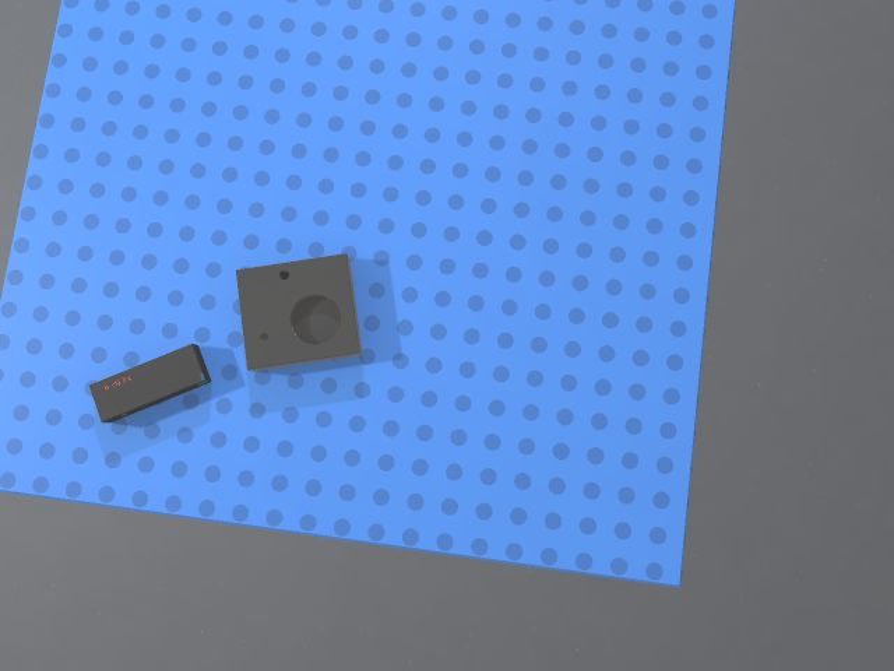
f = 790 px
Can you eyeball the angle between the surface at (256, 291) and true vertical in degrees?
90°.
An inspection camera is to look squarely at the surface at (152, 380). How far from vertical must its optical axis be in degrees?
0°.
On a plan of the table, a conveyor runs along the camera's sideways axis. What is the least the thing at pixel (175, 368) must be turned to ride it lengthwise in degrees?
22°.
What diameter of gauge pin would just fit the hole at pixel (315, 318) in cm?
3.8 cm.
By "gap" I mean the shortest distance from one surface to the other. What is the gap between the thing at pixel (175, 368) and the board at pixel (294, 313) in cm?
3.2 cm.
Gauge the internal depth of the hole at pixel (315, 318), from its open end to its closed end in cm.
0.7 cm.
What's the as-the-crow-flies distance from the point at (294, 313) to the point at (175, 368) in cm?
9.5 cm.
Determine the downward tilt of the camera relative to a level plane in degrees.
83°.
